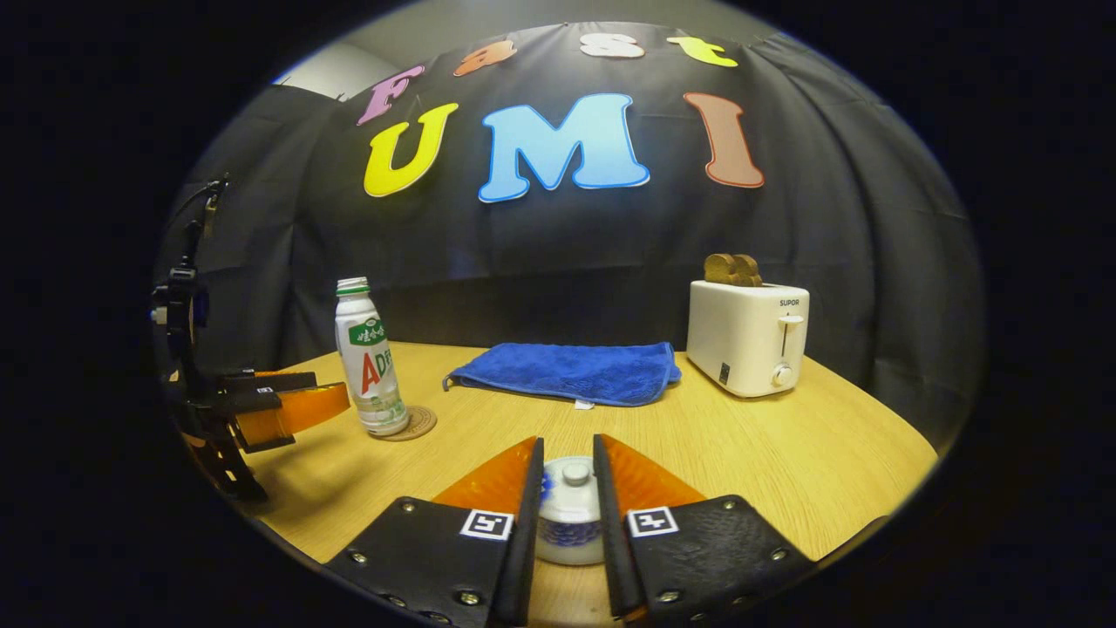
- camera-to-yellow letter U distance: 575 mm
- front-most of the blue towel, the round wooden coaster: the round wooden coaster
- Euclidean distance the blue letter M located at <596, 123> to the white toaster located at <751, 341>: 587 mm
